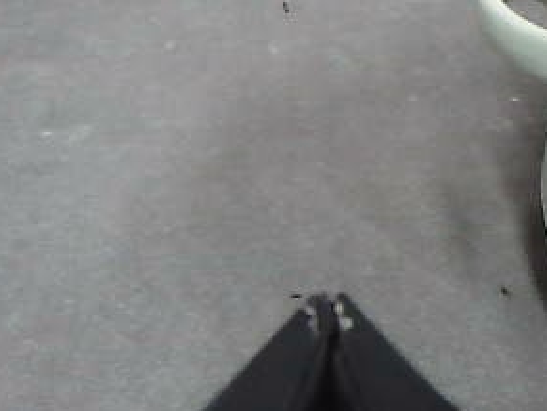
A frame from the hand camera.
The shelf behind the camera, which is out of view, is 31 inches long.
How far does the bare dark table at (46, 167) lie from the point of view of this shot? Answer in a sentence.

In camera coordinates, the bare dark table at (46, 167) has a depth of 39cm.

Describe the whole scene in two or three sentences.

A dark gripper reaches in from the bottom over a mostly empty grey surface dotted with a few small dark and pale specks. Along the right side, parts of pale, rounded objects are cut off by the edge of the picture.

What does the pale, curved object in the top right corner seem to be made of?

Ceramic or glossy plastic

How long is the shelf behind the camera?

The shelf is 31 inches long.

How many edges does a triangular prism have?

A triangular prism has nine edges.

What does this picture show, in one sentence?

It shows a close view of a plain grey surface with a gripper's dark tips at the bottom and a pale rim at the upper right.

